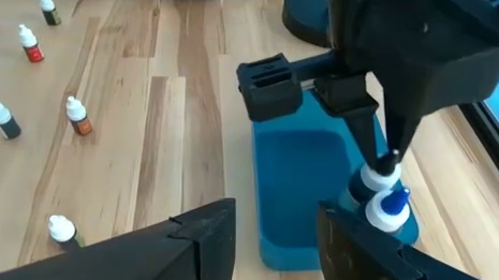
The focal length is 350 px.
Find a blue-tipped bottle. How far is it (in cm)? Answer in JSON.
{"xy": [386, 210], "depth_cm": 24.6}
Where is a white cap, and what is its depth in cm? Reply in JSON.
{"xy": [62, 229], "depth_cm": 28.2}
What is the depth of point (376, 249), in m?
0.07
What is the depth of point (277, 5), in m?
0.58
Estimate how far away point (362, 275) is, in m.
0.07
